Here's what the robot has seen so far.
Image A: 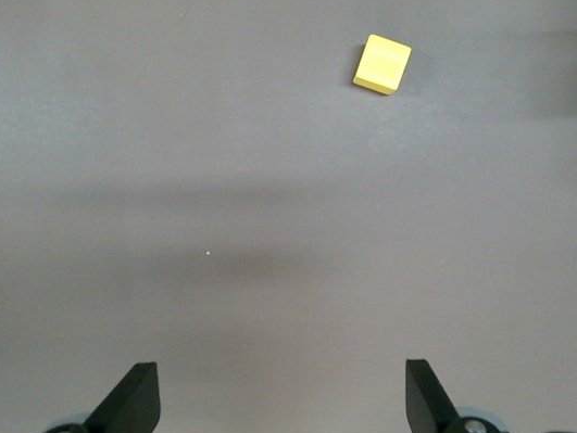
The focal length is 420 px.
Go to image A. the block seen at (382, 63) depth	0.471 m
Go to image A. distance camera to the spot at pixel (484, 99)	0.513 m
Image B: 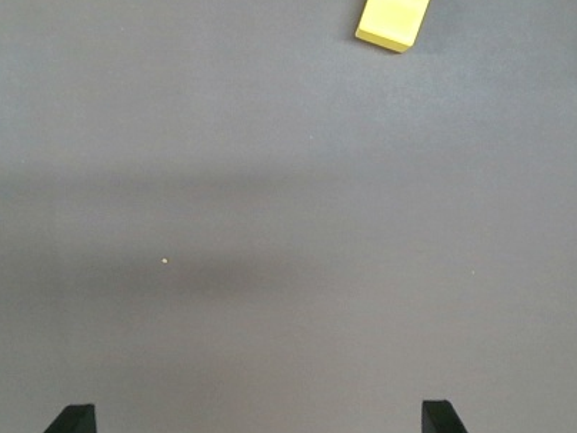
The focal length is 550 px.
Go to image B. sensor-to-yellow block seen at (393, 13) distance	0.474 m
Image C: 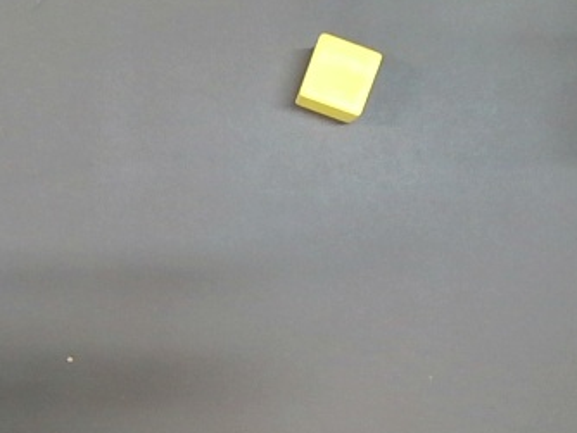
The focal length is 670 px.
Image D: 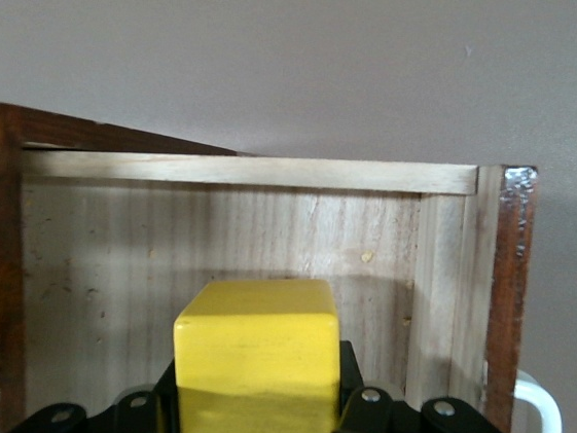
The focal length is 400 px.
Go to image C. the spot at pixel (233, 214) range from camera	0.570 m
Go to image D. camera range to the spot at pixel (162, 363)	0.181 m
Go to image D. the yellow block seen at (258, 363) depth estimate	0.120 m
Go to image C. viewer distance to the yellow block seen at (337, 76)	0.524 m
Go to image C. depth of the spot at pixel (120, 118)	0.564 m
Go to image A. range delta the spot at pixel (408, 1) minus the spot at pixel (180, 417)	-0.118 m
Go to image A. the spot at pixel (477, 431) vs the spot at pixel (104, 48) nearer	the spot at pixel (477, 431)
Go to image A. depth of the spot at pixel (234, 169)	0.554 m
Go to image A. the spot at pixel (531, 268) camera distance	0.542 m
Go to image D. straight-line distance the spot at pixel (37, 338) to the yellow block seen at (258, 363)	0.113 m
